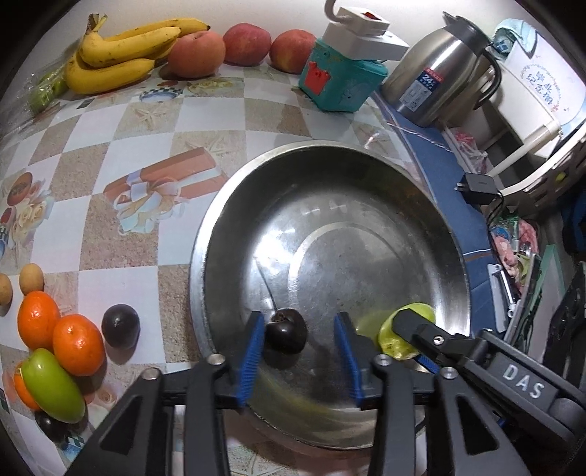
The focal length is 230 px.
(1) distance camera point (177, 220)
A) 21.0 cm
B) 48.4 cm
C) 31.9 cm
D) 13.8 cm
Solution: D)
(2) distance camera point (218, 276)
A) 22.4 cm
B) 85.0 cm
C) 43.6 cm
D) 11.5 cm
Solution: D)
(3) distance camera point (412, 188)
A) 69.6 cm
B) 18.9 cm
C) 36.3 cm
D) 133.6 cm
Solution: B)
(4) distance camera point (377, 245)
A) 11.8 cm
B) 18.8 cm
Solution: B)
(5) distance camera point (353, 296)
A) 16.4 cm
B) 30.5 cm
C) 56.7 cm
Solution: A)
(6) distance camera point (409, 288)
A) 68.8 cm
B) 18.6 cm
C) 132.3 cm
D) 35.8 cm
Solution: B)
